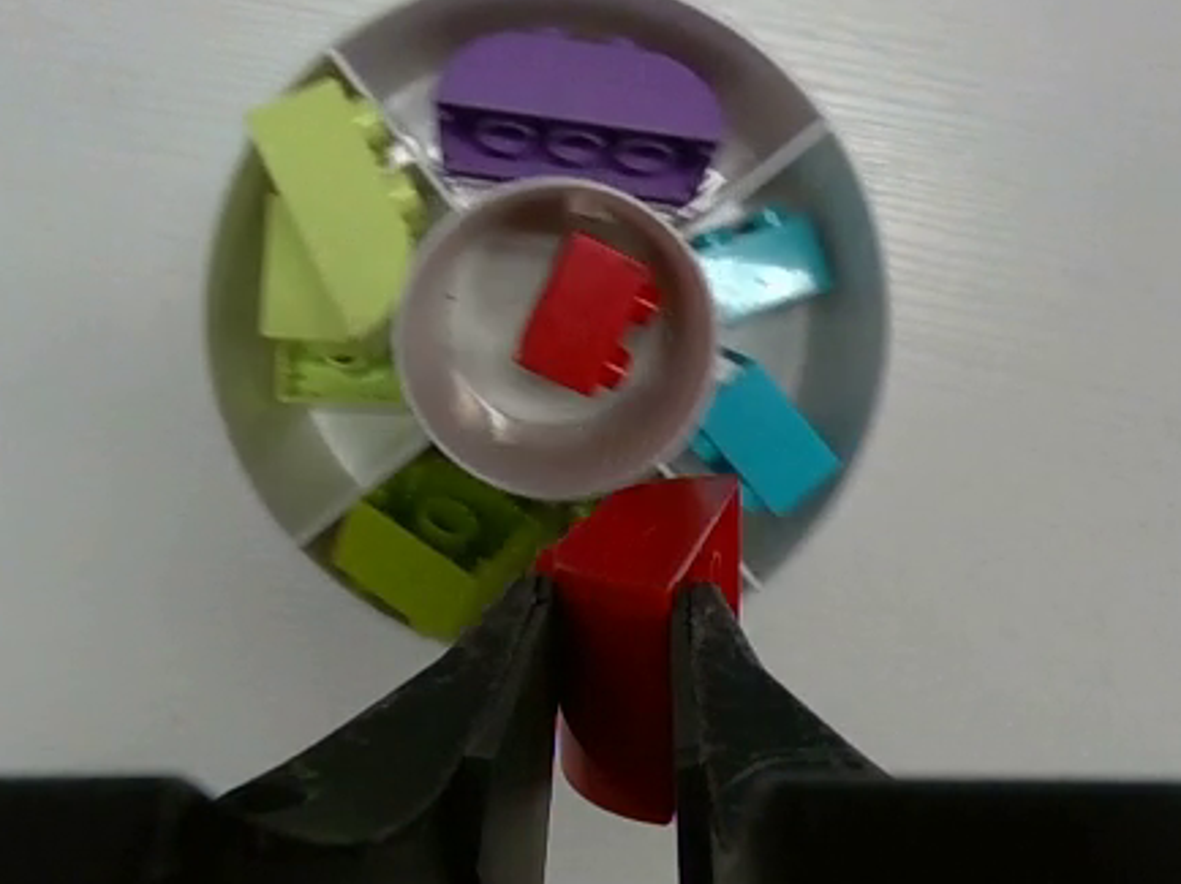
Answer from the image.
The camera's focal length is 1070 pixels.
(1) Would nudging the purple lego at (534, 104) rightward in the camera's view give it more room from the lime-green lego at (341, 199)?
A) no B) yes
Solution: B
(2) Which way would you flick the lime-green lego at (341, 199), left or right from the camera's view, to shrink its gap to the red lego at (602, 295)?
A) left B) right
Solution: B
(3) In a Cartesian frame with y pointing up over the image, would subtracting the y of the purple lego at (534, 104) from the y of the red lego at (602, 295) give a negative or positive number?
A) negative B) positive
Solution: A
